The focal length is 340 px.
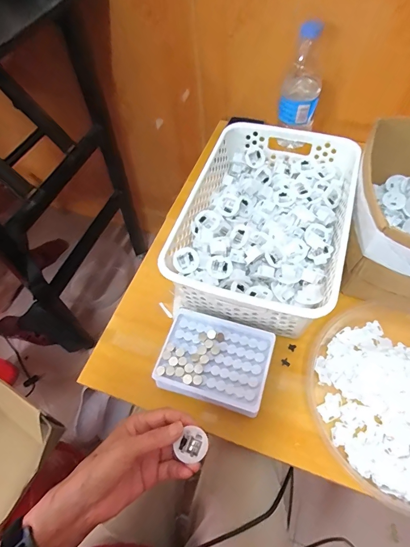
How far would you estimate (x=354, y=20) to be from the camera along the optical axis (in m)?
0.535

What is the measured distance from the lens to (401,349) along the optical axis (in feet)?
1.441

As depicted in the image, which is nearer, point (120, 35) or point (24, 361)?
point (120, 35)

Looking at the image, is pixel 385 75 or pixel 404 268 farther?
pixel 385 75

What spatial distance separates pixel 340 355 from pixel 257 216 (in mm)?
226

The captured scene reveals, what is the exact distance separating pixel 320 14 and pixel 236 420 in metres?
0.621

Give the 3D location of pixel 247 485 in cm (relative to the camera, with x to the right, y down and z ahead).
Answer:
(5.0, 25.2, 40.6)

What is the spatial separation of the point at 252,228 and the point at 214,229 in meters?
0.052

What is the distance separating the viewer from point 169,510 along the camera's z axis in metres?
0.462

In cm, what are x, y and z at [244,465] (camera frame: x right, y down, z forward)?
(4.9, 23.6, 41.8)

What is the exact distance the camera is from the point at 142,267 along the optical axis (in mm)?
527

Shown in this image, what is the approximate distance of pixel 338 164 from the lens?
529 millimetres

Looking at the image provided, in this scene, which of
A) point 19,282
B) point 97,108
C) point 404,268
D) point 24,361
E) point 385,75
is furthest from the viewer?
point 19,282

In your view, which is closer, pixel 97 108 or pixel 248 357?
pixel 248 357

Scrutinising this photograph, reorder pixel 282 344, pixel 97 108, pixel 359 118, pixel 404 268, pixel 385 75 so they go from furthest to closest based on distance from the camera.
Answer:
pixel 97 108, pixel 359 118, pixel 385 75, pixel 282 344, pixel 404 268

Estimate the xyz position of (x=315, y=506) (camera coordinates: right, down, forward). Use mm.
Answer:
(244, 513, 751)

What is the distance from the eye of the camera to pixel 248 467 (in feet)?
1.365

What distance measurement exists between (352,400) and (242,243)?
234 millimetres

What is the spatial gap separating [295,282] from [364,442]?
19.6 cm

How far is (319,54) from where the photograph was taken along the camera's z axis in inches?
23.22

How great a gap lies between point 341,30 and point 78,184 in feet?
2.790

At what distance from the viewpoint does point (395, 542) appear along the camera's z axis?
73.5cm

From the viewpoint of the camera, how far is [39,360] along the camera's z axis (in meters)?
0.973
